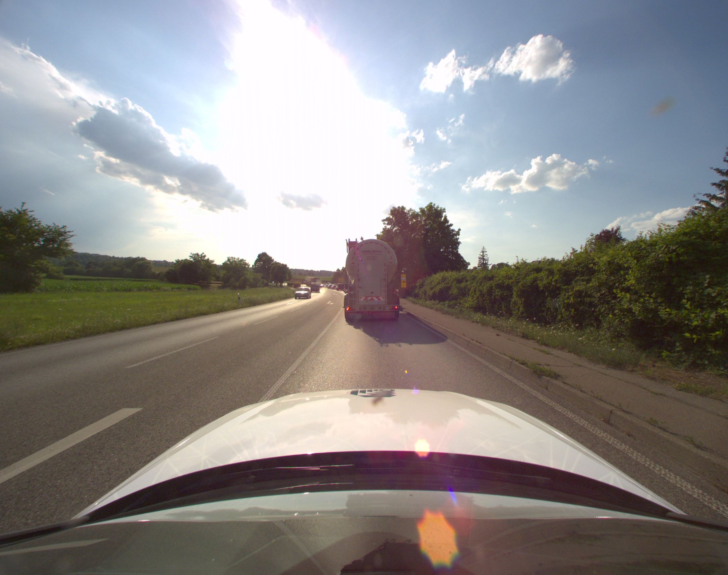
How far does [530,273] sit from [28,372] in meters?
13.1

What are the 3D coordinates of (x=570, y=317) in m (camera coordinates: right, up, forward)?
(5.39, -0.83, 7.30)

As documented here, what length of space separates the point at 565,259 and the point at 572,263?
4.21ft

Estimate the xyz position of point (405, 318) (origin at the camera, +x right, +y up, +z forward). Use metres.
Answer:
(1.70, -1.52, 12.85)

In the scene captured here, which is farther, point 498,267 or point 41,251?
point 41,251

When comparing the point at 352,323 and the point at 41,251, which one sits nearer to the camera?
the point at 352,323

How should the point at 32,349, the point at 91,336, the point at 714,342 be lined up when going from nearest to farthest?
the point at 714,342 → the point at 32,349 → the point at 91,336

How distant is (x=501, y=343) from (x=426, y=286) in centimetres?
1675

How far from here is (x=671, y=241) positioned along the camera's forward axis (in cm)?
489

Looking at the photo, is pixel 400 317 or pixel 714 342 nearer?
pixel 714 342

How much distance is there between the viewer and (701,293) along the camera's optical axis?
4295mm

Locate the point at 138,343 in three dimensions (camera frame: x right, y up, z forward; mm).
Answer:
(-6361, -1555, 7498)

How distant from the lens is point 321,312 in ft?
54.4

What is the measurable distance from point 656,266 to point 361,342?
6303 millimetres

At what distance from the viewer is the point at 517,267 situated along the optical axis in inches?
452

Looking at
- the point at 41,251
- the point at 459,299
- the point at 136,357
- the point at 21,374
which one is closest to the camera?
the point at 21,374

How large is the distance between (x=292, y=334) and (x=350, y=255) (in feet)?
16.8

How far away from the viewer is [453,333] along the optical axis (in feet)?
26.9

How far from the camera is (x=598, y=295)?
20.4 ft

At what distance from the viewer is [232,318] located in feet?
44.5

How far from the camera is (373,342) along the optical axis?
7565 mm

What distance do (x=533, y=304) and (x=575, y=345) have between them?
10.6ft

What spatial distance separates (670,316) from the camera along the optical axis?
464cm
